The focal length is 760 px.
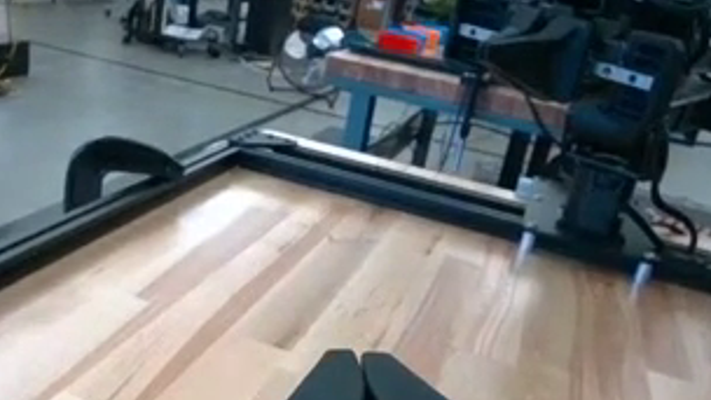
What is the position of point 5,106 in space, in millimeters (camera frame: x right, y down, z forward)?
(-1844, -493, 3912)

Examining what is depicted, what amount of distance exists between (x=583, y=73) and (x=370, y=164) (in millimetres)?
336

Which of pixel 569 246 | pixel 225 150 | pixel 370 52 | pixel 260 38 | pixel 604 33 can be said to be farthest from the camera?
pixel 260 38

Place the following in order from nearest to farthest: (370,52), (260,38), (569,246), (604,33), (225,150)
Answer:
(604,33) < (569,246) < (225,150) < (370,52) < (260,38)

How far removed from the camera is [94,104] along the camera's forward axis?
424.7cm

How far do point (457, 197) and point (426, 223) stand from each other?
8.4 cm

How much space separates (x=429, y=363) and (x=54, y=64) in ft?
16.36

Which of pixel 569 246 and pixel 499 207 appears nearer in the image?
pixel 569 246

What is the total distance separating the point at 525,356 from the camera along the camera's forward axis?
1.697 feet

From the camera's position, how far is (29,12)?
531.7 centimetres

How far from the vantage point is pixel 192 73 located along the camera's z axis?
5.05 meters

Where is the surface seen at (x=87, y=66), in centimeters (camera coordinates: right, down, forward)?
(-178.4, -88.3, 500.3)

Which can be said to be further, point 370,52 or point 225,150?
point 370,52

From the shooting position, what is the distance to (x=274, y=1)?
476.1 centimetres

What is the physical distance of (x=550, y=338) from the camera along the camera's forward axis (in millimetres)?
554

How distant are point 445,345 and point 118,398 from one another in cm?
22.7

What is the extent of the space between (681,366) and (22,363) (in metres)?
0.45

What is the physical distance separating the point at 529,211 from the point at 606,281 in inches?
4.30

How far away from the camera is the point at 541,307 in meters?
0.60

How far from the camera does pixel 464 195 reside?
0.82m

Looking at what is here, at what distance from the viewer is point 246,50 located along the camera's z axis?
16.198 feet

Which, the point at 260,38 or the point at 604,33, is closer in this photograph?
the point at 604,33

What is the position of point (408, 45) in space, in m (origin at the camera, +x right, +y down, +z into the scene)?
(0.124, -0.374, 1.908)
